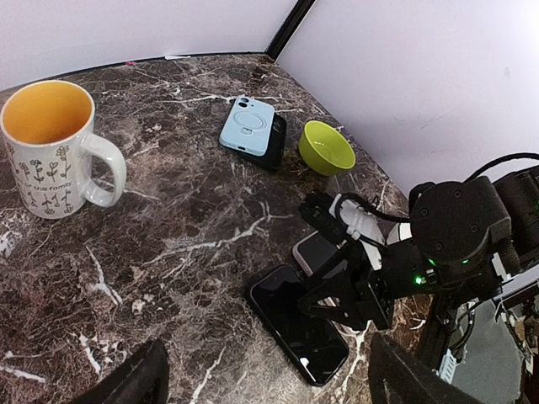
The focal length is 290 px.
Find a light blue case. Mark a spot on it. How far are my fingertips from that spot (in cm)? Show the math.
Where the fingertips would meet: pixel (269, 356), depth ≈ 9.2 cm
Light blue case: pixel (246, 130), depth ≈ 45.5 cm
Ahead = object depth - fingertip depth = 45.5 - 9.2 = 36.3 cm
Right of the fingertips ≈ -2.8 cm
Down from the fingertips ≈ -17.0 cm
Total distance = √(ahead² + right² + down²) = √(36.3² + (-2.8)² + (-17.0)²) = 40.2 cm
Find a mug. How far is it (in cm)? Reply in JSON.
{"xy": [61, 151], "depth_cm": 18.8}
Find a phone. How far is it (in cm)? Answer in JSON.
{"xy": [317, 349], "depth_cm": 31.1}
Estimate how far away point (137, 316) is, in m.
0.251
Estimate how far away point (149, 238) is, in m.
0.303
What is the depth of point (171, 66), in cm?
49.9
